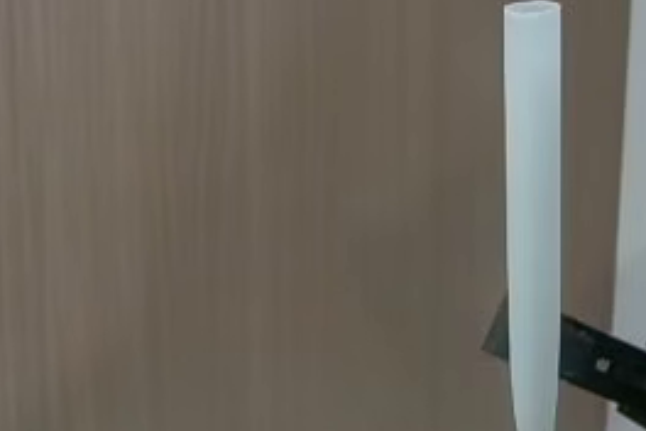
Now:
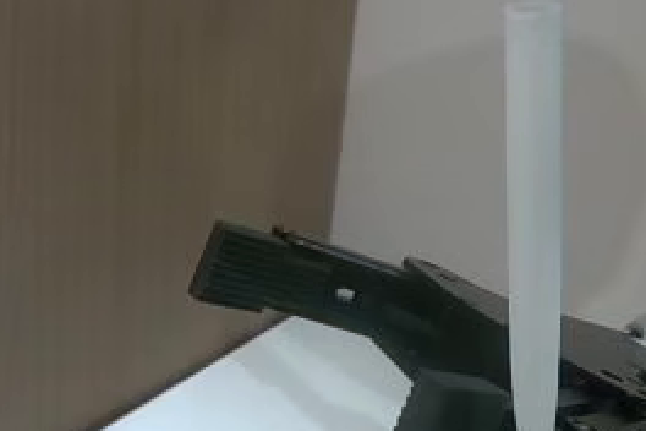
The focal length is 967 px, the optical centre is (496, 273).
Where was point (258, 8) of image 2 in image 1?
hidden
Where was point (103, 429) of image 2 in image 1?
out of view
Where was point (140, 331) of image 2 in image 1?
out of view
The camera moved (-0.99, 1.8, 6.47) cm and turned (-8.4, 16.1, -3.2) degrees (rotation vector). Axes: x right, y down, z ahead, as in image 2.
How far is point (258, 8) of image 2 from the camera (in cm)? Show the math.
Match in image 1: hidden, so can't triangulate
Estimated depth ≈ 65.0 cm
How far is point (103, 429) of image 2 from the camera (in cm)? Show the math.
Match in image 1: out of view, so can't triangulate
Estimated depth ≈ 59.1 cm
